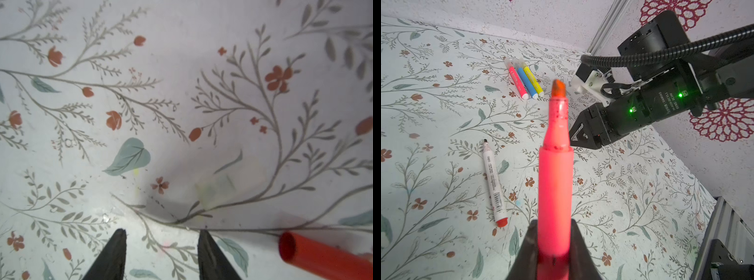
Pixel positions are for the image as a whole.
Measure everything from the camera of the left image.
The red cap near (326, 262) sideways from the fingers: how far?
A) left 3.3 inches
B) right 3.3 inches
B
